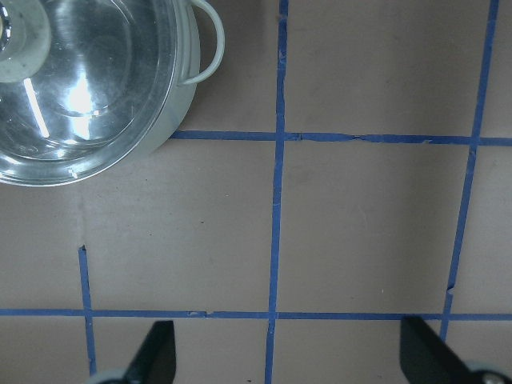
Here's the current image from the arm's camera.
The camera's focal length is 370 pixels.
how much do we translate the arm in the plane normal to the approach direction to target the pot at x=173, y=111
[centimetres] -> left by 9.1 / up by 11.6
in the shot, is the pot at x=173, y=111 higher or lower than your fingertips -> higher
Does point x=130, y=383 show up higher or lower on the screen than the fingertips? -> lower
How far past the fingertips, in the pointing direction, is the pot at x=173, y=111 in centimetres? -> 19.4
